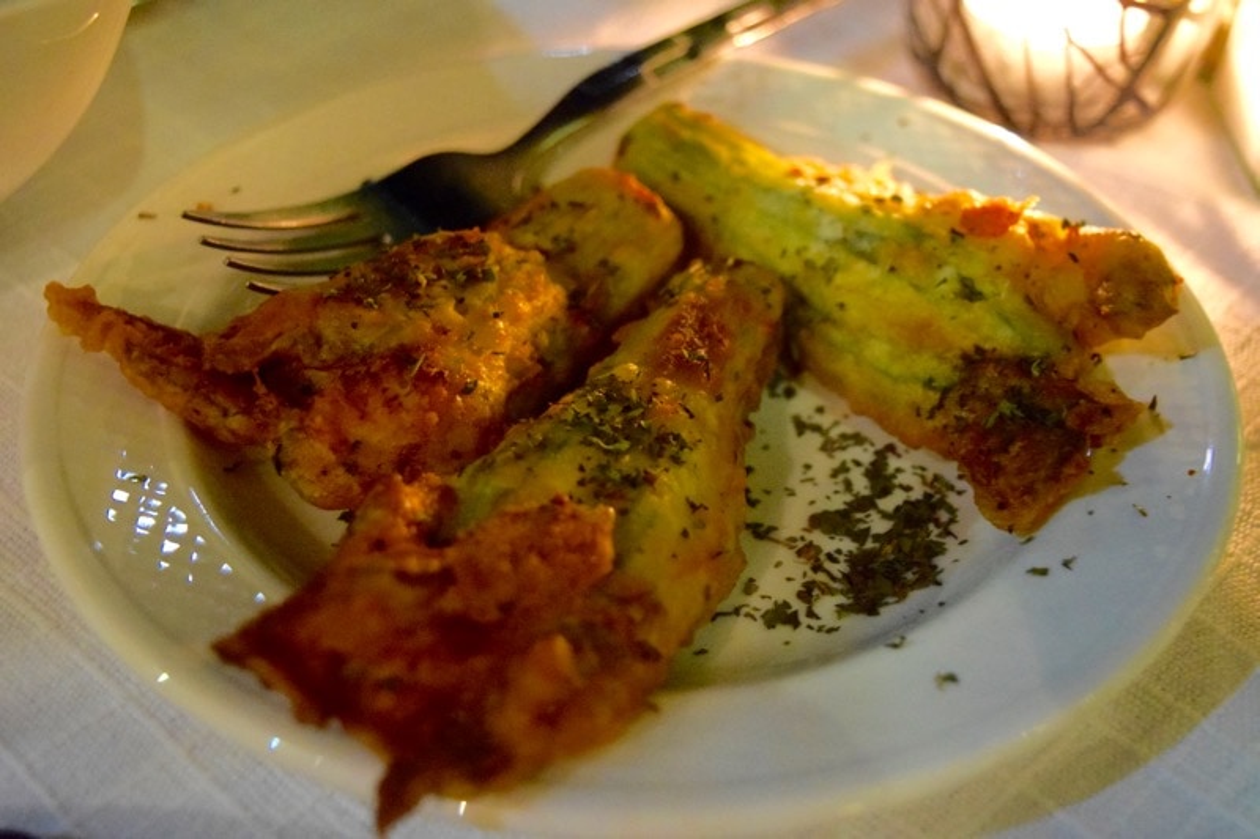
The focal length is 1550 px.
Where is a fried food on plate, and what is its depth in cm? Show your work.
Location: (405, 340)
Endpoints: (169, 406), (674, 265)
Apparent span = √((674 - 169)² + (406 - 265)²) = 524 px
Physical span ≈ 9.8 cm
Depth = focal length · physical span / apparent span = 1550 · 9.8 / 524 = 29.0 cm
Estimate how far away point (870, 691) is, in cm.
24.9
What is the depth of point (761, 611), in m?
0.281
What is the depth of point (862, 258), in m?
0.316
